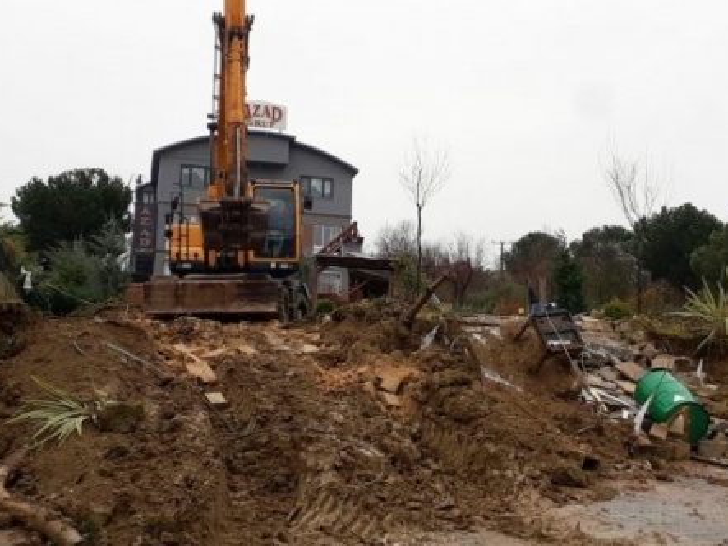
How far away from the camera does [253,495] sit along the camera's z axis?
8.57m

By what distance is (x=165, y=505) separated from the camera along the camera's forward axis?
7.18 metres

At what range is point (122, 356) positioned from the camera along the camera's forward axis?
1090 centimetres

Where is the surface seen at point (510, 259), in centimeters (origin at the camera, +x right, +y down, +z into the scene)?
(798, -76, 5084)

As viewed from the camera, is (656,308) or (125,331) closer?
(125,331)

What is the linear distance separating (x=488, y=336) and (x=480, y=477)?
458 centimetres

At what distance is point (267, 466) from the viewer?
29.7 feet

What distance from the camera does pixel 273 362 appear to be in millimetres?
11730

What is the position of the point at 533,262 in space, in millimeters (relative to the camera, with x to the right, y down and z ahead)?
(8141, -512, 44754)

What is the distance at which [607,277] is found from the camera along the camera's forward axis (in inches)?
1448

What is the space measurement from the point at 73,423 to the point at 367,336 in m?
4.91

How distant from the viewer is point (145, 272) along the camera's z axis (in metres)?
39.0

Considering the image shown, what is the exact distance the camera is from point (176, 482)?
301 inches

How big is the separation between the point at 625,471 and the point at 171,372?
538cm

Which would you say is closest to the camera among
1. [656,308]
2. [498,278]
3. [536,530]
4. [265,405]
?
[536,530]

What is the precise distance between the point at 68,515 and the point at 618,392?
8.61 m

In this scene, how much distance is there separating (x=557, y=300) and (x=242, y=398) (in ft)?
69.3

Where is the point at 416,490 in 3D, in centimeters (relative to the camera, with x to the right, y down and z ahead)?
(49, 203, 875)

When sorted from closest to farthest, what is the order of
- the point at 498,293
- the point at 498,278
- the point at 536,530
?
the point at 536,530, the point at 498,293, the point at 498,278

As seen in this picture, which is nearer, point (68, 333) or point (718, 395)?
point (68, 333)

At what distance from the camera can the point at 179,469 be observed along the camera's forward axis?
26.0 ft

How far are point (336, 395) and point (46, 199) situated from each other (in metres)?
36.2

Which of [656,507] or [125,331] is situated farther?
[125,331]
